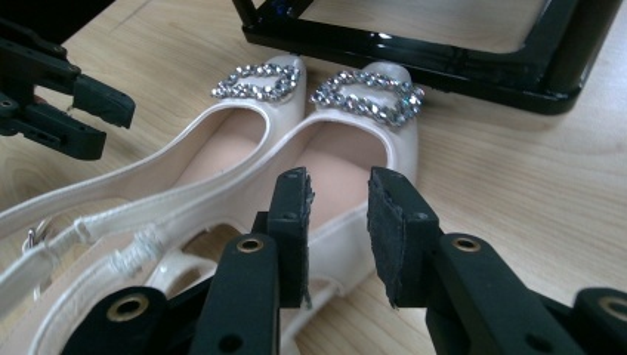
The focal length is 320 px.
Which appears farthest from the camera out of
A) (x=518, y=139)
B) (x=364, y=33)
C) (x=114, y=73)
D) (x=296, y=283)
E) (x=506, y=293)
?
(x=114, y=73)

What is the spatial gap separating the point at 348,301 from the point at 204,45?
0.950ft

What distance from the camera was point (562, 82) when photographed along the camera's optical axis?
16.9cm

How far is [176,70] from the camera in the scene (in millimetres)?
321

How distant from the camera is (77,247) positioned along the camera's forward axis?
0.770 feet

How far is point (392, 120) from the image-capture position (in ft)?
0.537

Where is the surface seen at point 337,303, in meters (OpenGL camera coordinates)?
(0.013, -0.065, -0.164)

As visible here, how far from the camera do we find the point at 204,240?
0.206m

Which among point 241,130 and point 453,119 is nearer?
point 453,119

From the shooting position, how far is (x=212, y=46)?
32.4cm

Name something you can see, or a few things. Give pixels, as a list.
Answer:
- straps (111, 215)

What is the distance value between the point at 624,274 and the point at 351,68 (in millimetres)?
198

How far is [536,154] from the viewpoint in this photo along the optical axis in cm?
17.4

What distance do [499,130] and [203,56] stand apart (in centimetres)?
27.1

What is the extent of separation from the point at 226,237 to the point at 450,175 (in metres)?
0.139

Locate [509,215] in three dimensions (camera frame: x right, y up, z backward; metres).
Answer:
(0.100, -0.019, -0.162)

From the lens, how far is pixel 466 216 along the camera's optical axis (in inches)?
6.60

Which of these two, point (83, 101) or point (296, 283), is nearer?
point (296, 283)
